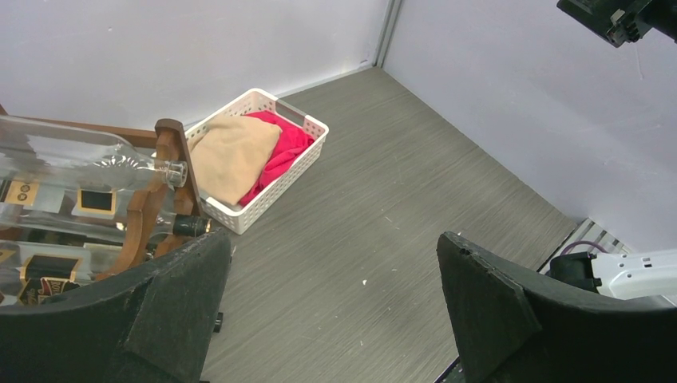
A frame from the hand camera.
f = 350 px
Please report the distance between the fingertips and the bottle at column 55, row 155. A rough figure will do.
37 centimeters.

